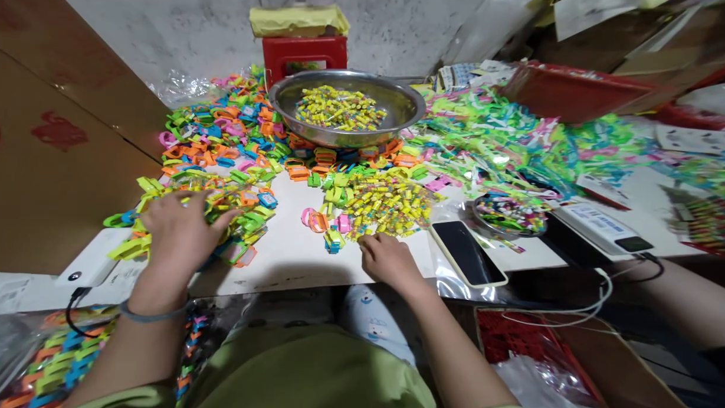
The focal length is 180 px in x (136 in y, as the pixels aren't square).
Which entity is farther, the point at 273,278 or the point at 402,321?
the point at 402,321

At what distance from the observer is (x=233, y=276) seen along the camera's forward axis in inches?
12.48

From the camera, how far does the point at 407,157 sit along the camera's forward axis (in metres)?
0.56

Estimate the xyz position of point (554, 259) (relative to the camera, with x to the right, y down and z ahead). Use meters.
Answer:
(0.381, 0.151, 0.484)

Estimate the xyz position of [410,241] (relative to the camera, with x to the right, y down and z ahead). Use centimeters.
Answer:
(9.9, 10.9, 44.4)

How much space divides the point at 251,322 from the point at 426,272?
0.35 m

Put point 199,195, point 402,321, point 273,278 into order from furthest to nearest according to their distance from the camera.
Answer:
1. point 402,321
2. point 273,278
3. point 199,195

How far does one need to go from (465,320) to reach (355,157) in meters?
0.66

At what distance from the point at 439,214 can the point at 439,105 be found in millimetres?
473

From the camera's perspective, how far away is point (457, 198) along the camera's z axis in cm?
55.7

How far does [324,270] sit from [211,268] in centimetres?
22.0

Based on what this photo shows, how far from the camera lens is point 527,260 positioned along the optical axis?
0.47 metres

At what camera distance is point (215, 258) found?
0.992 ft

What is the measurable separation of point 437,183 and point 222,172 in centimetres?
63.4

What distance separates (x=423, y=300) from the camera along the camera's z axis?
0.949 ft

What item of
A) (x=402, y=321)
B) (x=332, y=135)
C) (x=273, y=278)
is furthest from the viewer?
(x=332, y=135)

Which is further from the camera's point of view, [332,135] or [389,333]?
[332,135]

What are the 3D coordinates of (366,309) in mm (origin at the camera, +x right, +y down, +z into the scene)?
(3, 288, 391)

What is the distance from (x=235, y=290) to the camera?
29.6 centimetres

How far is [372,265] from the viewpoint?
33.8cm

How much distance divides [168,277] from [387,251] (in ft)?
1.00

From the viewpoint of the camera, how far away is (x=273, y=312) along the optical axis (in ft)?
1.03

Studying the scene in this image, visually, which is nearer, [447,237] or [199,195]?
[199,195]
